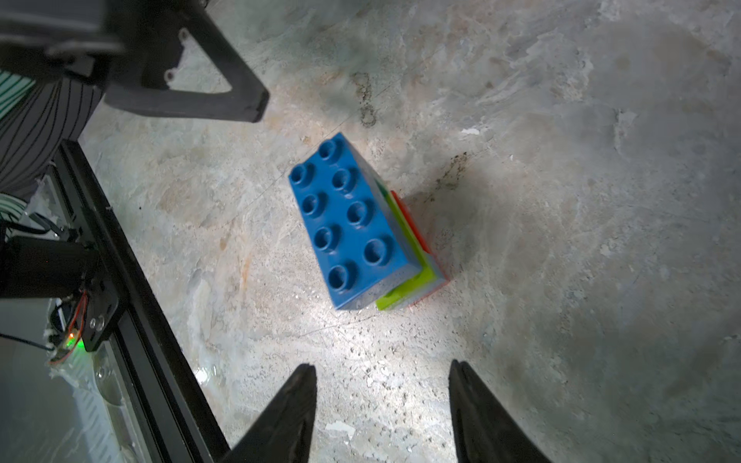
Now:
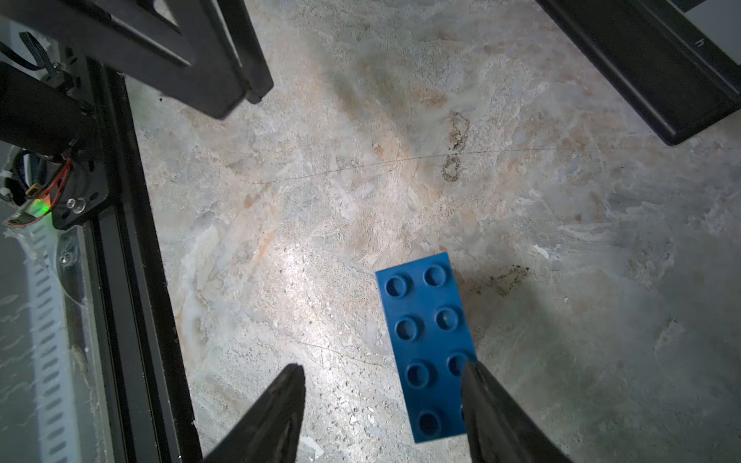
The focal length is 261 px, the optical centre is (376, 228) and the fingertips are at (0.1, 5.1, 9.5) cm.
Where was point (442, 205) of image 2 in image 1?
[372, 148]
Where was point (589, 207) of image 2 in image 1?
[494, 71]
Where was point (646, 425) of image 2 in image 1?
[648, 223]
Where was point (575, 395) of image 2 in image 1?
[562, 236]
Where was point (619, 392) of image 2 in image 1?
[604, 207]
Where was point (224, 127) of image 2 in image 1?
[189, 199]
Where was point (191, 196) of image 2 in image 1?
[180, 266]
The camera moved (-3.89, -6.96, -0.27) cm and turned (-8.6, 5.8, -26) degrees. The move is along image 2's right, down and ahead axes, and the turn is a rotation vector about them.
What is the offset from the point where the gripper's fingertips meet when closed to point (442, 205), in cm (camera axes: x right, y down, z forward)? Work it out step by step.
Same point in image 1: (372, 148)
Lens distortion: small
Corrected for the turn = (372, 148) rotated by (8.6, -5.8, 26) degrees = (392, 105)
Shift in y = 105 - 205 = -100 px
Pixels from centre = 105 - 228 = -123 px
Depth = (focal length * move down - pixels from centre * move ahead) / shift = (261 * (-6.96) - (-123) * (-0.27)) / (-100) = (-1816.56 - 33.21) / (-100) = -1849.77 / (-100) = 18.5 cm
Right of the camera = (x - centre x) * depth / focal length = (442 - 376) * 18.5 / 261 = 4.7 cm
Down from the camera = (y - centre y) * depth / focal length = (205 - 228) * 18.5 / 261 = -1.6 cm
Offset = (right, down, depth) - fingertips = (4.7, -1.6, 18.5) - (0.1, 5.1, 9.5) = (4.6, -6.7, 9.0) cm
Between the fingers? no
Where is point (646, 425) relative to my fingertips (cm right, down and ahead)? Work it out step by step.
Same point in image 1: (648, 223)
Lens distortion: small, but non-square pixels can throw off triangulation
Depth by eye: about 14.8 cm
Right of the camera: about 15.3 cm
Down from the camera: about 10.5 cm
Offset = (right, down, depth) - fingertips = (15.3, 10.5, 14.8) - (0.1, 5.1, 9.5) = (15.2, 5.4, 5.3) cm
Between the fingers? no
